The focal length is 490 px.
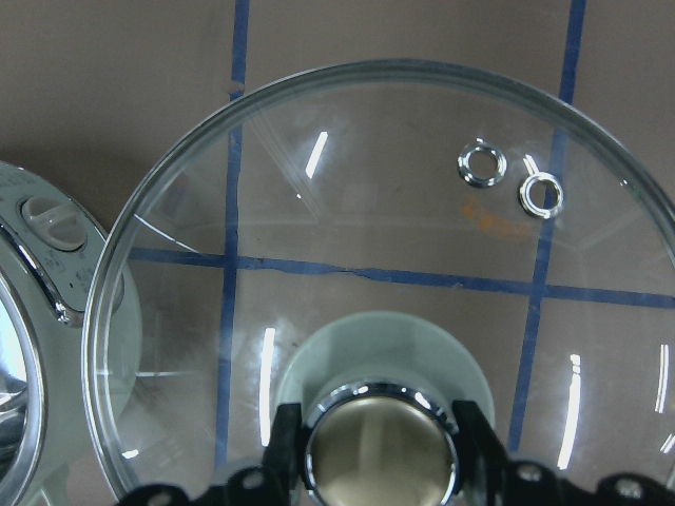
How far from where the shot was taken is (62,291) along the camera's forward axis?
0.275 metres

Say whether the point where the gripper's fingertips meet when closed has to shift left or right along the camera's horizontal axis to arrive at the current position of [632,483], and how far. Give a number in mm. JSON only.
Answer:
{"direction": "right", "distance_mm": 49}

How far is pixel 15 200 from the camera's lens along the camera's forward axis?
28.1 cm

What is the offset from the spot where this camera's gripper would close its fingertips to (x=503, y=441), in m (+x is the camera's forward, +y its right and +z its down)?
(0.229, 0.118, 0.092)

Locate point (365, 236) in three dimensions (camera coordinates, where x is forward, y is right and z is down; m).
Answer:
(0.366, 0.019, -0.012)

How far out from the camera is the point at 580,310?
0.370 metres

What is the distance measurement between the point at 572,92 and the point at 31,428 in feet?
1.313

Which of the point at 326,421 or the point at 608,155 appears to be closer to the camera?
the point at 326,421

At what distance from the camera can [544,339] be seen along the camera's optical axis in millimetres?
375

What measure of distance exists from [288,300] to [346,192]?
0.094 m

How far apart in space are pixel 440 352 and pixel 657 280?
28.8cm

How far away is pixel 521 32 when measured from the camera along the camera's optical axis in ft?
1.126

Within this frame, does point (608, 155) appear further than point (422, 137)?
No

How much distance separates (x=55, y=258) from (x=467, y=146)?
0.871ft

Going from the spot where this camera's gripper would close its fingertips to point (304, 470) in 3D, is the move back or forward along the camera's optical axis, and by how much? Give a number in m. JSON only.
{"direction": "back", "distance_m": 0.027}

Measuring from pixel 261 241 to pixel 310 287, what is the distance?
5.1cm

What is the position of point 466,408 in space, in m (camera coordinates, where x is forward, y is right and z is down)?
(0.146, 0.038, 0.046)

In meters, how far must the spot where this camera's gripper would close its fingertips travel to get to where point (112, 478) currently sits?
0.120

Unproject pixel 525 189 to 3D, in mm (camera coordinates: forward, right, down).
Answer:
(339, 128, -44)

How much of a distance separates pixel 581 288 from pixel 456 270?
3.73 inches

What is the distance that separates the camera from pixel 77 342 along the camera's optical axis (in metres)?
0.284

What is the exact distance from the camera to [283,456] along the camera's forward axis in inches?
4.84

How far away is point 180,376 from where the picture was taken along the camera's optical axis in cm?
36.7

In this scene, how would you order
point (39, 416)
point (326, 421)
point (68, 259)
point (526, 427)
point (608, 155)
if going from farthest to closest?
point (526, 427), point (68, 259), point (39, 416), point (608, 155), point (326, 421)

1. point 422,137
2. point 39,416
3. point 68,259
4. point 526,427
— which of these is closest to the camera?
point 39,416

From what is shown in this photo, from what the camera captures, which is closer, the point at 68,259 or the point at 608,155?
the point at 608,155

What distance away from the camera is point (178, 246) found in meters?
0.364
